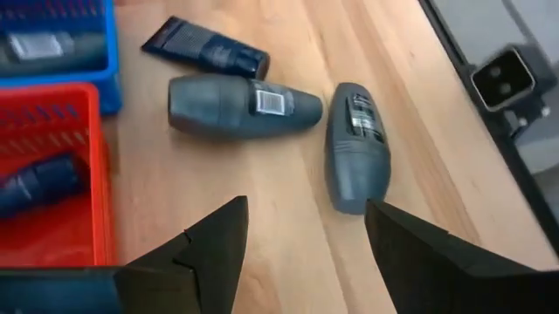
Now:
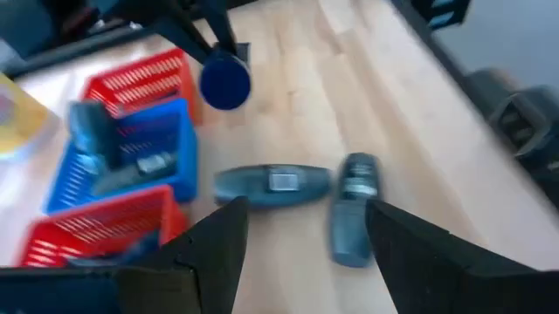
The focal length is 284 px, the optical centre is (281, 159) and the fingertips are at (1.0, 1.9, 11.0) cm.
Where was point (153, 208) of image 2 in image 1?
[63, 115]
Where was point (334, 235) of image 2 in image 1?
[339, 178]
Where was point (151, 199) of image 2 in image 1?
[57, 101]
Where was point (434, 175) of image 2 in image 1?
[418, 121]
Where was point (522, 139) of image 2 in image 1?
[505, 94]
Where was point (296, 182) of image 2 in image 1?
[283, 106]
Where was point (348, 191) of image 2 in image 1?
[356, 125]
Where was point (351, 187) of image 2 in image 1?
[358, 121]
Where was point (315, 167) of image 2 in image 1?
[300, 91]
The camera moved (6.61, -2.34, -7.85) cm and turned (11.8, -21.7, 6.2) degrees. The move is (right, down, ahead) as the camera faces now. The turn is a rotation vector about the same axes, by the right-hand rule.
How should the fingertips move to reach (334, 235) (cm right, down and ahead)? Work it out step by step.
Match in image 1: (339, 178)
Lens distortion: small
Corrected for the turn = (339, 178) rotated by (-11.8, 21.7, -6.2) degrees = (478, 233)
Parallax in x = 478 − 334 = 144 px
Pixels from centre = 478 − 281 = 197 px
Depth = (focal length × move right − pixels from centre × move ahead) ÷ parallax = (284 × 6.61 − 197 × (-7.85)) ÷ 144 = (1877.24 − (-1546.45)) ÷ 144 = 3423.69 ÷ 144 = 23.8 cm
Right of the camera = (x − centre x) × depth ÷ focal length = (334 − 281) × 23.8 ÷ 284 = 4.4 cm
Down from the camera = (y − centre y) × depth ÷ focal length = (235 − 159) × 23.8 ÷ 284 = 6.4 cm
Offset = (right, down, depth) − fingertips = (4.4, 6.4, 23.8) − (1.0, 1.9, 11.0) = (3.4, 4.5, 12.8) cm
Would closing now pinch that exact spot? no
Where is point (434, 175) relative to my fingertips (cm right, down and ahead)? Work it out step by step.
Match in image 1: (418, 121)
Lens distortion: small
Corrected for the turn = (418, 121) rotated by (-11.8, 21.7, -6.2) degrees = (583, 152)
Parallax in x = 583 − 434 = 149 px
Pixels from centre = 583 − 281 = 302 px
Depth = (focal length × move right − pixels from centre × move ahead) ÷ parallax = (284 × 6.61 − 302 × (-7.85)) ÷ 149 = (1877.24 − (-2370.7)) ÷ 149 = 4247.94 ÷ 149 = 28.5 cm
Right of the camera = (x − centre x) × depth ÷ focal length = (434 − 281) × 28.5 ÷ 284 = 15.4 cm
Down from the camera = (y − centre y) × depth ÷ focal length = (175 − 159) × 28.5 ÷ 284 = 1.6 cm
Offset = (right, down, depth) − fingertips = (15.4, 1.6, 28.5) − (1.0, 1.9, 11.0) = (14.4, -0.3, 17.5) cm
Would closing now pinch that exact spot? no
